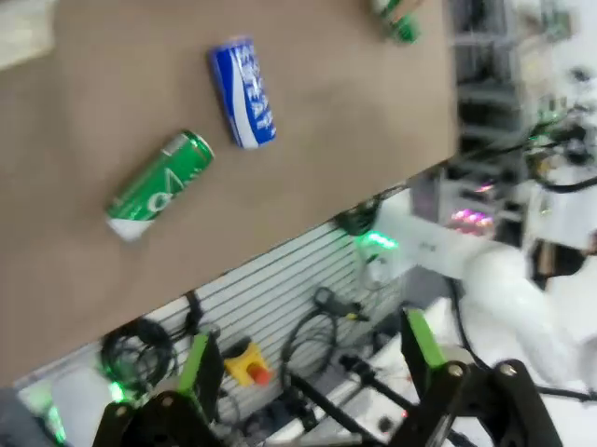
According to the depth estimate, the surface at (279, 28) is 452 millimetres from the camera.
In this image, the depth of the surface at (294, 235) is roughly 595 millimetres.
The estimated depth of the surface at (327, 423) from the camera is 809 millimetres.
